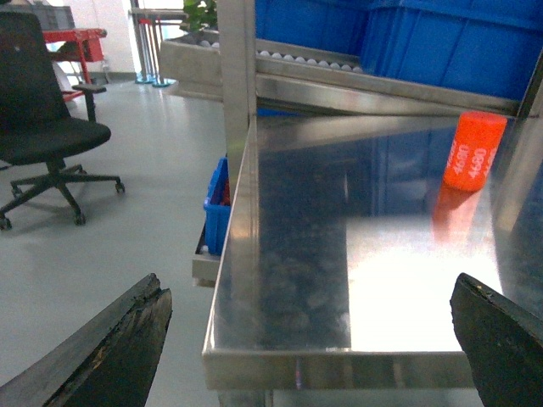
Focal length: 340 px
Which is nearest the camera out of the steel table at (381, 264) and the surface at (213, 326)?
the surface at (213, 326)

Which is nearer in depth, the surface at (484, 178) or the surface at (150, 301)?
the surface at (150, 301)

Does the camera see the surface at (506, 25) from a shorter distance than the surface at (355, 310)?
no

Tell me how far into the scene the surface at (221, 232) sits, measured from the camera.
96.0 cm

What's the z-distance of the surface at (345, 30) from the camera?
113.3 cm

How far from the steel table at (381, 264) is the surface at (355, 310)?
6.2 cm

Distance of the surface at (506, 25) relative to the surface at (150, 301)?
87.7 cm

